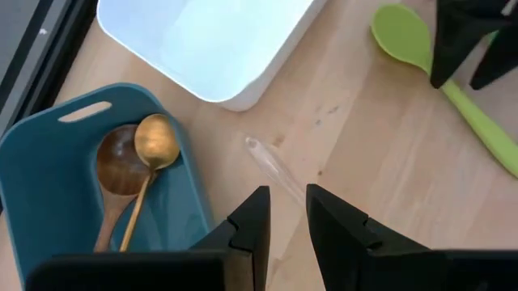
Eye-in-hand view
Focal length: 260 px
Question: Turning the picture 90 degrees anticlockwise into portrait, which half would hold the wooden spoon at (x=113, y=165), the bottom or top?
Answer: bottom

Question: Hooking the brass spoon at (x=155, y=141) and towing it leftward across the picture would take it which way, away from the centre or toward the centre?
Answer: away from the centre

